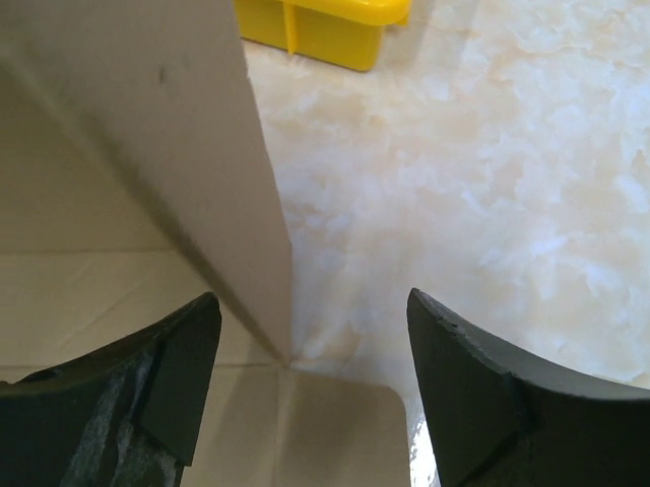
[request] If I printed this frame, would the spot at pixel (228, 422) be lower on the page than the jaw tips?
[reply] yes
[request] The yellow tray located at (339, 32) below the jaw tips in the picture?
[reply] no
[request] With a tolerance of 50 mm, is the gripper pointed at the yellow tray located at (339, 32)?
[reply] yes
